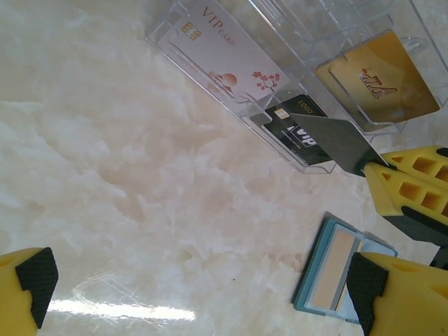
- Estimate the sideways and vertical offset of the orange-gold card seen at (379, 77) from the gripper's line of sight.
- Right: 130 mm, up: 29 mm
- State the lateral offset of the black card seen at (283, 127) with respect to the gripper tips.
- Right: 70 mm
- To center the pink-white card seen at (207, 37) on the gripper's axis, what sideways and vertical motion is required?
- Right: 3 mm, up: 55 mm
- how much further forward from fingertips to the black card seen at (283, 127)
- 172 mm
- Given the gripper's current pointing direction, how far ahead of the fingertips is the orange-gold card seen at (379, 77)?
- 152 mm
